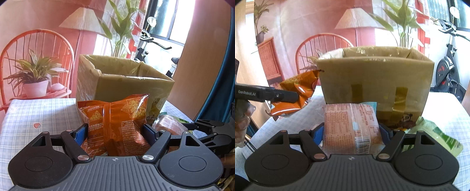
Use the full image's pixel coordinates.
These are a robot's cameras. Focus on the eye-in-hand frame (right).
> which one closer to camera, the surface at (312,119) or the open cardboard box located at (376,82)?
The open cardboard box located at (376,82).
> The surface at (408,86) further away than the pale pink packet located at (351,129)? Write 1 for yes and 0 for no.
1
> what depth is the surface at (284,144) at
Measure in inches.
Approx. 2.5 inches.
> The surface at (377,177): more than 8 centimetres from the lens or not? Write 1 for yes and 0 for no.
0
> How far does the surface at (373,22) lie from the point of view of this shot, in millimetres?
Approx. 487 millimetres.
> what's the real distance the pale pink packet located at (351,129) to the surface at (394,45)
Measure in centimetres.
Approx. 60.2 centimetres.
